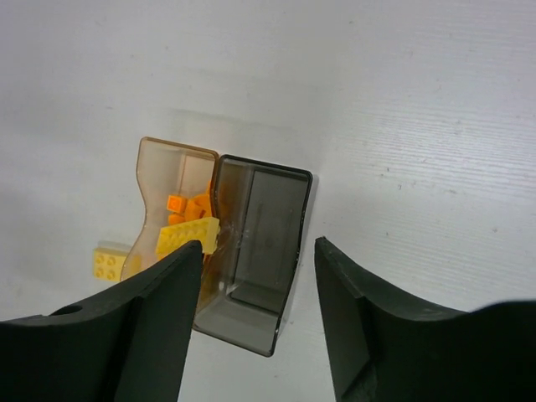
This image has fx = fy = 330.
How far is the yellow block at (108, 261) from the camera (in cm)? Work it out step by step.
Physical span: about 3.4 cm
Edge pixels: (106, 279), (111, 249)
Span in the image = sqrt((111 - 106)^2 + (279 - 249)^2) = 30 px
Distance = focal length * physical span / span in the image = 330 * 3.4 / 30 = 37.4 cm
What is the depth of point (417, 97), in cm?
28.7
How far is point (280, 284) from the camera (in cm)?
33.7
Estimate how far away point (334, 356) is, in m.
0.106
